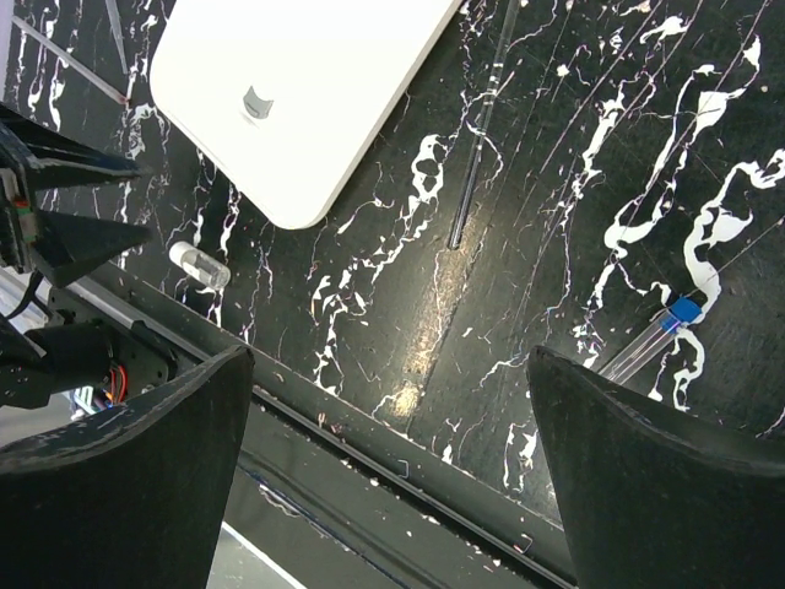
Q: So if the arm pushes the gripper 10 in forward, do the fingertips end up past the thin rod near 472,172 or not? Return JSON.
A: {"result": true}
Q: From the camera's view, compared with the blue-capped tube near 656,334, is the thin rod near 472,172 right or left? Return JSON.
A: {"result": "left"}
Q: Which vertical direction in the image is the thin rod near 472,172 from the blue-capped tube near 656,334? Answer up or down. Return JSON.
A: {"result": "up"}
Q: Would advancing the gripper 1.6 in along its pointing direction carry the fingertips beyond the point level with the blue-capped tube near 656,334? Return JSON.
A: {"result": false}
